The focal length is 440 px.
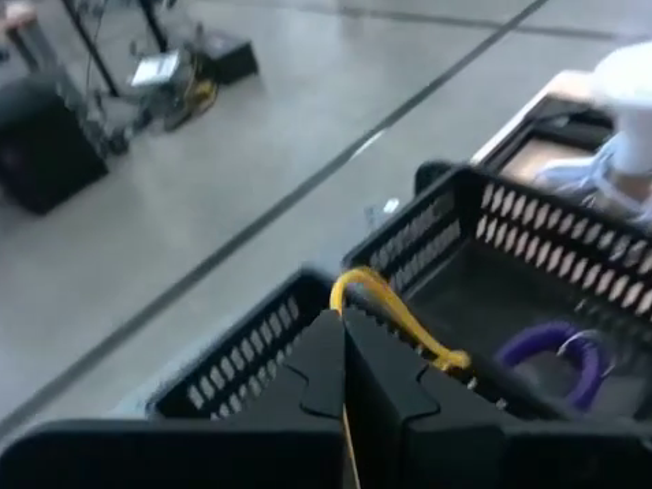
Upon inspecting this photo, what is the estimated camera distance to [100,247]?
6.531ft

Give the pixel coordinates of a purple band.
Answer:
[555, 346]

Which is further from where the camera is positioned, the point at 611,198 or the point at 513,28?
the point at 513,28

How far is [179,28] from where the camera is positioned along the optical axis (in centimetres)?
334.2

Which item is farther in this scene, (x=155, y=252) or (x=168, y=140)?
(x=168, y=140)

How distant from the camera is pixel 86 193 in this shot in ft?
7.656

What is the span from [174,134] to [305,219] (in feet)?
4.061

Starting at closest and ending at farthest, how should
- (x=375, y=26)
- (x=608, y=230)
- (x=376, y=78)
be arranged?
(x=608, y=230)
(x=376, y=78)
(x=375, y=26)

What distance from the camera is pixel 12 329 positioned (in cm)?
174.2

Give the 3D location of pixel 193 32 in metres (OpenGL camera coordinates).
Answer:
(-0.976, 1.561, -3.203)

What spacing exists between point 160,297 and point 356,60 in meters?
1.917

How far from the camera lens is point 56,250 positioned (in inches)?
80.35

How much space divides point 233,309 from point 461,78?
5.613 ft

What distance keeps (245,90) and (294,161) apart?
94.7 cm

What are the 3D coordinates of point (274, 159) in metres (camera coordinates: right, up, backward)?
(-0.262, 0.425, -2.204)

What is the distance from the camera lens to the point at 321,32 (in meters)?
3.206

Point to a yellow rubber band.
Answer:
[392,312]

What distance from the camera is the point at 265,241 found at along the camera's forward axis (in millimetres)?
1799

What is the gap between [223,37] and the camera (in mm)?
2900
